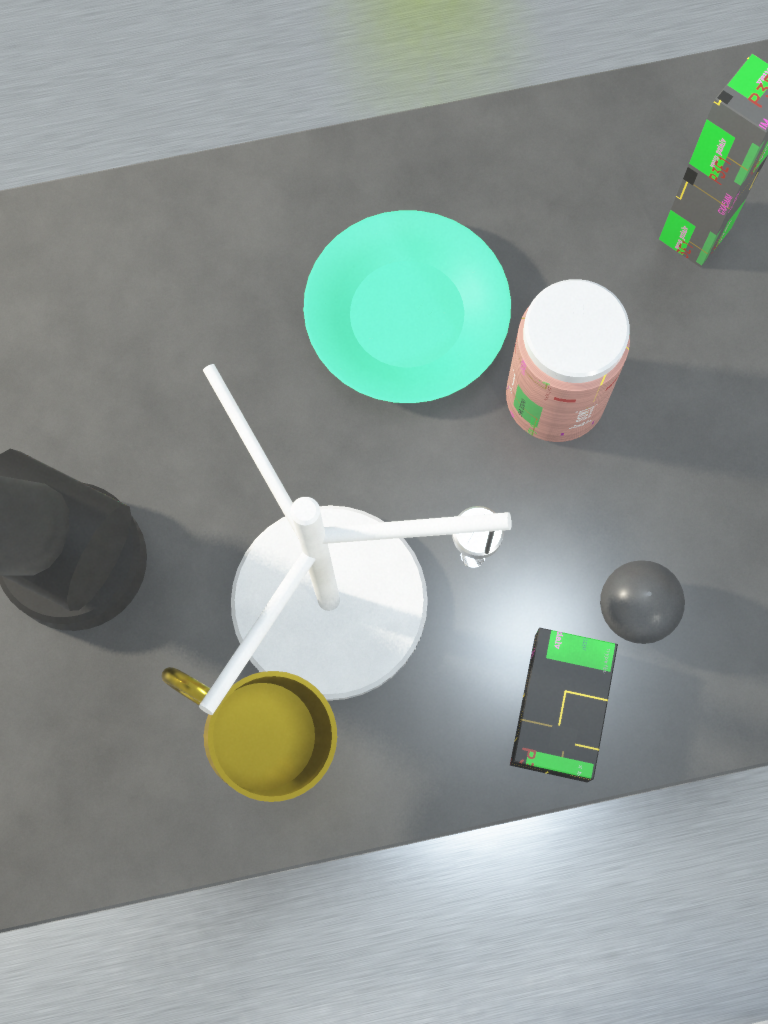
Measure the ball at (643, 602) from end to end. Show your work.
True size ≈ 5.5 cm
Endpoints: (613, 572), (672, 631)
Size in the image = √((672 − 613)² + (631 − 572)²) = 83 px
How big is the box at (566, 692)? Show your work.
True size ≈ 9.4 cm
Endpoints: (551, 774), (578, 636)
Size in the image = √((578 − 551)² + (774 − 636)²) = 141 px
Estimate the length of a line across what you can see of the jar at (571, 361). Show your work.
True size ≈ 6.8 cm
Endpoints: (516, 343), (617, 377)
Size in the image = √((617 − 516)² + (377 − 343)²) = 107 px
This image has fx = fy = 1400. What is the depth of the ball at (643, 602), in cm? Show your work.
Distance = focal length × true size / size in the image = 1400 × 5.5 / 83 = 92.8 cm
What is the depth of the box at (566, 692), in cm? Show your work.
Distance = focal length × true size / size in the image = 1400 × 9.4 / 141 = 93.3 cm
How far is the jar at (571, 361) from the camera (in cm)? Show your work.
Distance = focal length × true size / size in the image = 1400 × 6.8 / 107 = 89.0 cm
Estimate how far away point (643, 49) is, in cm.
192.2
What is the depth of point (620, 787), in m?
0.954
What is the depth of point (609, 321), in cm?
89.5
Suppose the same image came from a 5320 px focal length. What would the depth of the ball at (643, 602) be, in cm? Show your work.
Distance = focal length × true size / size in the image = 5320 × 5.5 / 83 = 352.5 cm
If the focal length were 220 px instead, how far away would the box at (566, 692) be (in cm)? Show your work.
Distance = focal length × true size / size in the image = 220 × 9.4 / 141 = 14.7 cm
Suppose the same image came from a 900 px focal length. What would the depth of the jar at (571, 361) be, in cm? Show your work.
Distance = focal length × true size / size in the image = 900 × 6.8 / 107 = 57.2 cm
